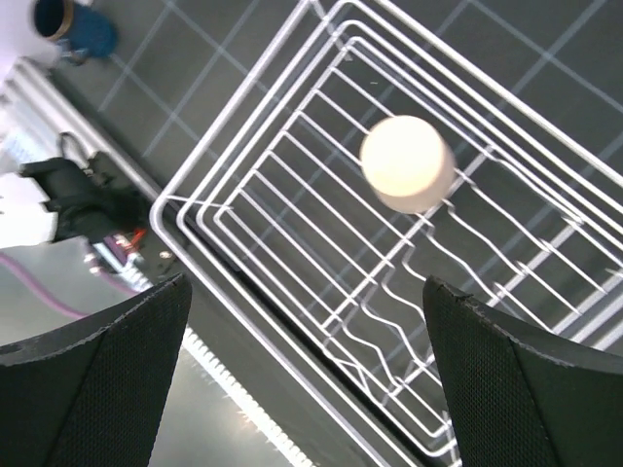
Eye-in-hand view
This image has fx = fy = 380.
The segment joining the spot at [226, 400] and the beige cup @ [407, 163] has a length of 0.403 m.
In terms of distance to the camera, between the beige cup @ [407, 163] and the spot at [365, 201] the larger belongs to the spot at [365, 201].
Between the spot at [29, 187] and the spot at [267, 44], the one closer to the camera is the spot at [29, 187].
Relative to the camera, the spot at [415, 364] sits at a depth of 0.437 m.
